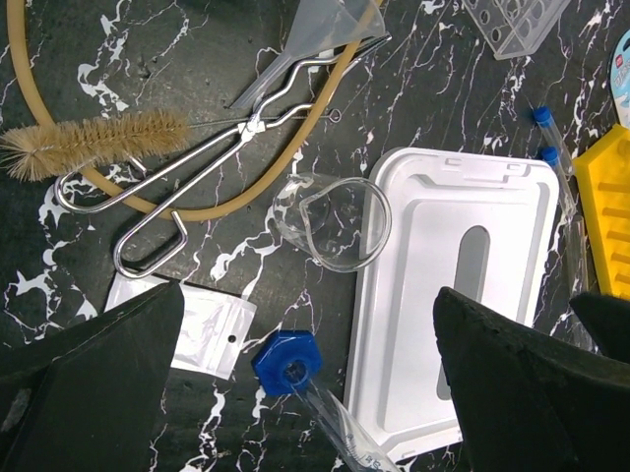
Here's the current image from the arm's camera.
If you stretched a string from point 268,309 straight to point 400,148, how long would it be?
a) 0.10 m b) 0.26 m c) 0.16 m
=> c
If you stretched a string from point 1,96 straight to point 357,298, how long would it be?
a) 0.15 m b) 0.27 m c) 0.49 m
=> b
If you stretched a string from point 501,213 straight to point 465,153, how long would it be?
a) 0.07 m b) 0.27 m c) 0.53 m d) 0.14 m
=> a
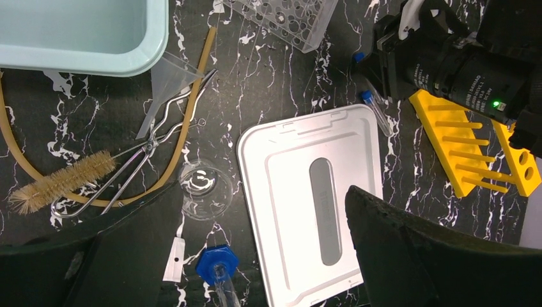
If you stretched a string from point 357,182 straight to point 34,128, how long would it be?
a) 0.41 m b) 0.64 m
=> a
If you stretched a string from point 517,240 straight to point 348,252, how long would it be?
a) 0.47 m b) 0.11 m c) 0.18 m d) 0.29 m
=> a
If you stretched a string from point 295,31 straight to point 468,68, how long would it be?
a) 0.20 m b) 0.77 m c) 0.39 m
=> a
